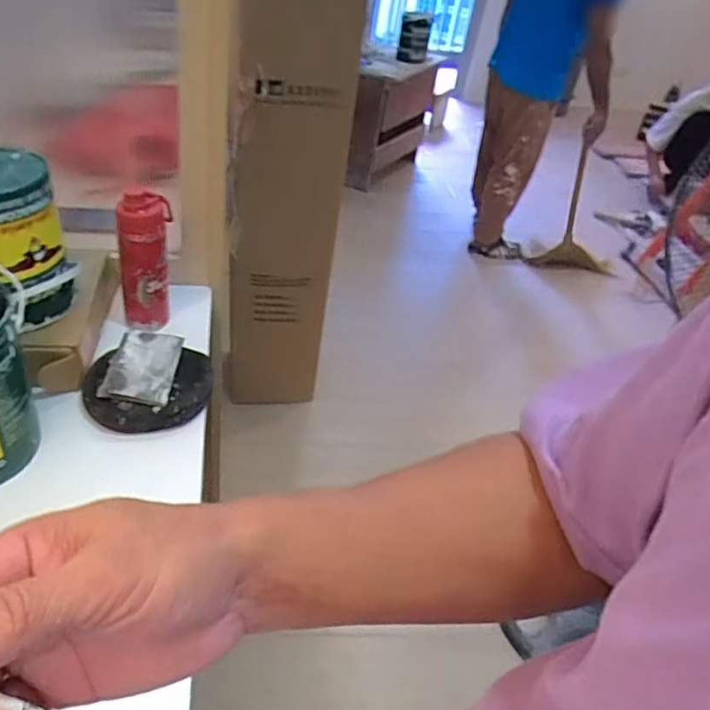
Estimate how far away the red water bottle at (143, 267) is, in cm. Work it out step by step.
Endpoints: (143, 187), (143, 330)
Physical size: about 21.8 cm
Apparent size = 330 - 187 = 143 px
Focal length: about 620 px
Distance = focal length * physical size / apparent size = 620 * 21.8 / 143 = 94.5 cm
